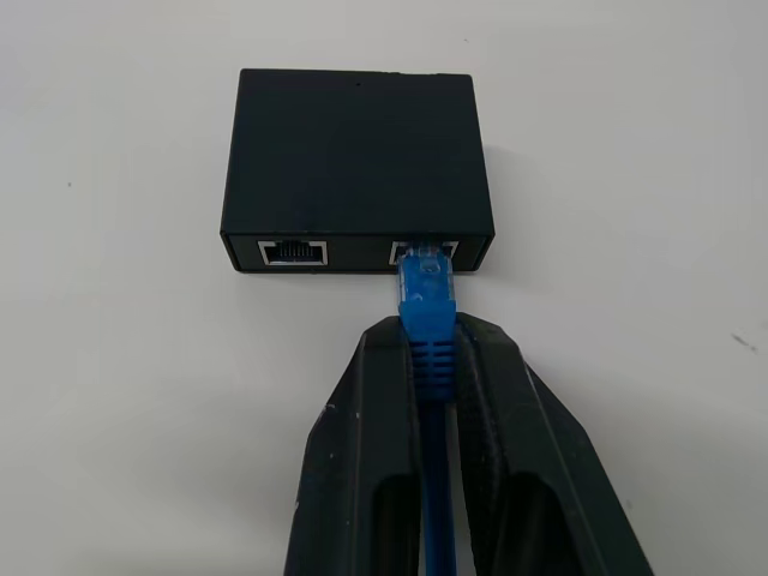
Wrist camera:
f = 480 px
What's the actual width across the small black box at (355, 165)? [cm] approximately 5.6 cm
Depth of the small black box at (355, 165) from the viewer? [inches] approximately 4.0 in
